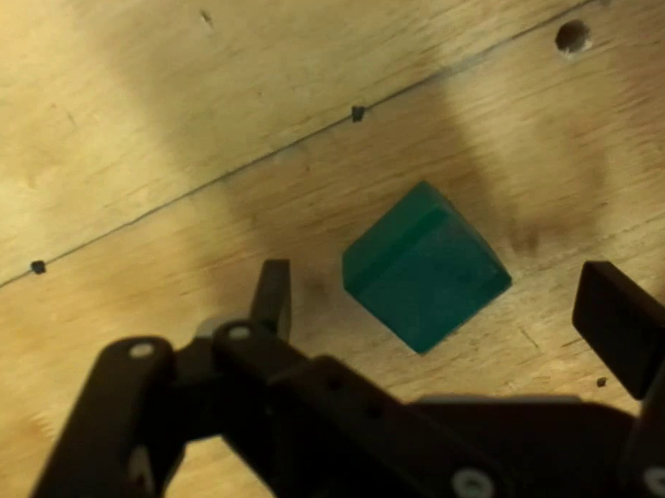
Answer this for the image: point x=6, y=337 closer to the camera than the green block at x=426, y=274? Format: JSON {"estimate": false}
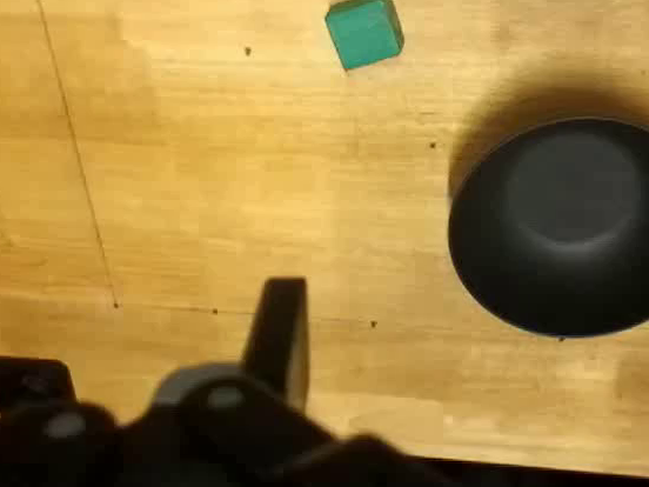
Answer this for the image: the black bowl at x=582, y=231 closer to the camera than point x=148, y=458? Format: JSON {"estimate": false}
